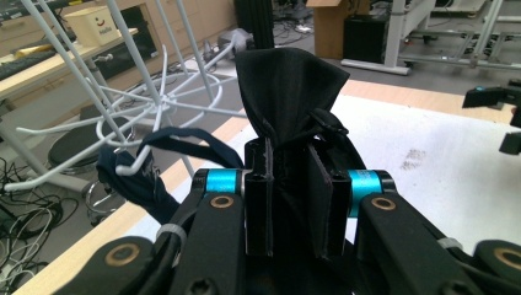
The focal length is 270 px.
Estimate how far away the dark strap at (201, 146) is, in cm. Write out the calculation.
Physical size ≈ 5.7 cm
Endpoints: (145, 137), (236, 152)
Apparent size = √((236 - 145)² + (152 - 137)²) = 92 px
Distance = focal length × physical size / apparent size = 270 × 5.7 / 92 = 16.7 cm
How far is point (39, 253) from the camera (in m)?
1.170
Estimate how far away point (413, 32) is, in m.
2.148
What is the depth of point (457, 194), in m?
0.335
